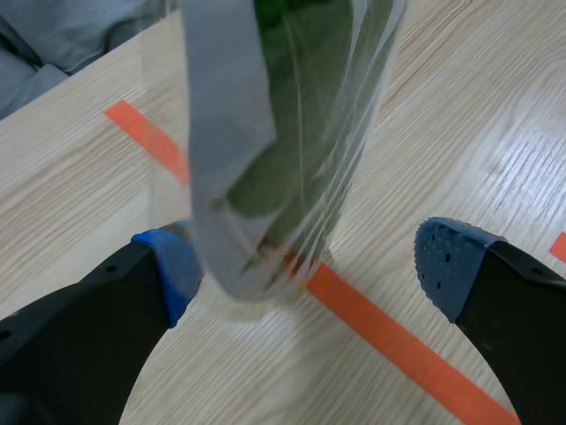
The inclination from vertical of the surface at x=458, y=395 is 90°.
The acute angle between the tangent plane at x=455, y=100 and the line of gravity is 90°.
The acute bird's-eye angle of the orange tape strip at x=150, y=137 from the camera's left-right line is 44°.
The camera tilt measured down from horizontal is 61°.
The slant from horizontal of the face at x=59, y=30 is 70°.
